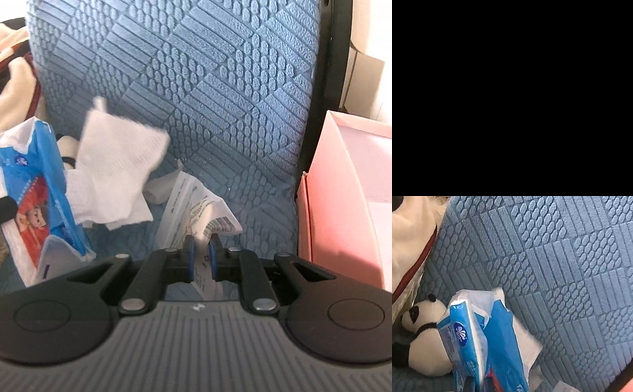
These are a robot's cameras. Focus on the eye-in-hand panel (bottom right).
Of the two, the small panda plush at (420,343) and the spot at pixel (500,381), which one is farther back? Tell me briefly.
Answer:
The small panda plush at (420,343) is further away.
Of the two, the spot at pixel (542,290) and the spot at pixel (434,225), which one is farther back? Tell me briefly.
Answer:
The spot at pixel (542,290) is further away.
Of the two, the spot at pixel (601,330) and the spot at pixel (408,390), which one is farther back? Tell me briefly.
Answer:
The spot at pixel (601,330) is further away.
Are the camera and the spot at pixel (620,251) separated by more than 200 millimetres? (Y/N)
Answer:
Y
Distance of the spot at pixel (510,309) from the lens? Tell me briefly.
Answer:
The depth is 340 millimetres.
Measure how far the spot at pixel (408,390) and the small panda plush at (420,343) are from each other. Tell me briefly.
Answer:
My estimate is 57 millimetres.
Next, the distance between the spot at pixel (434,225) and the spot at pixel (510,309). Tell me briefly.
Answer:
Around 156 millimetres.
